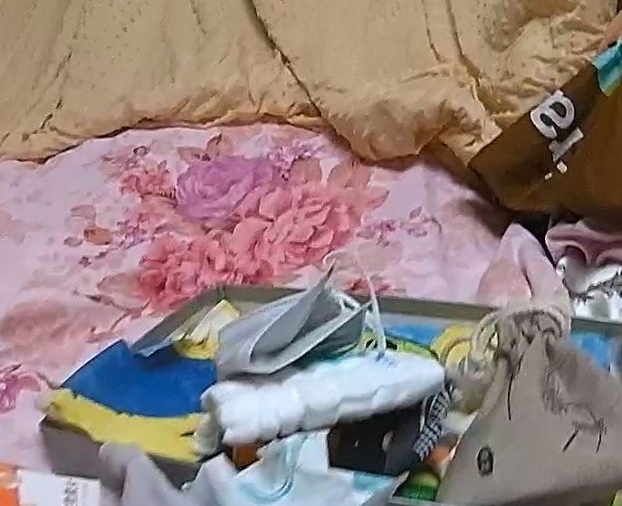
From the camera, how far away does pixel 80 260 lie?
2.208 feet

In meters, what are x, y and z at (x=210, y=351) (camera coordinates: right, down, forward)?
(-0.082, 0.079, 0.538)

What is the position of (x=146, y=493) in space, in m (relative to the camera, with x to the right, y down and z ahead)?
(-0.077, 0.109, 0.289)

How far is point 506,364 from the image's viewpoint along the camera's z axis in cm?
37.2

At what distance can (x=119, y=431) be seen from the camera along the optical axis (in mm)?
393

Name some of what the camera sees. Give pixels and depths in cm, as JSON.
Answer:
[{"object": "beige drawstring pouch", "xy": [547, 436], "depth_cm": 28.7}, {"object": "white cloth", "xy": [320, 405], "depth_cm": 32.1}, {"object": "grey face mask", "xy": [284, 332], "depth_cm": 37.0}, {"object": "blue-and-yellow towel", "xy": [130, 400], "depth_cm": 44.2}]

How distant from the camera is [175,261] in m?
0.698

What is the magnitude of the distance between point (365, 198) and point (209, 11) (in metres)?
0.432

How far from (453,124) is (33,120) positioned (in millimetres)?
576

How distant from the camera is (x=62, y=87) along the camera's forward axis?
0.934m

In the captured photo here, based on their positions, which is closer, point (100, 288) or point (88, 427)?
point (88, 427)

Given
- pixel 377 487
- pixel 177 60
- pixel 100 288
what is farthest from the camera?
pixel 177 60

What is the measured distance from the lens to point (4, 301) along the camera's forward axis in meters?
0.576

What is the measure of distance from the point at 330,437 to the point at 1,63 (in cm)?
99.3

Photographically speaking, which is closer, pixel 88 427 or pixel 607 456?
pixel 607 456

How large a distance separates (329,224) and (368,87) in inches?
7.66

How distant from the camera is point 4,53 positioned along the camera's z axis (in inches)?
41.62

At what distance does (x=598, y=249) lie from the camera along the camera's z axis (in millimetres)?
618
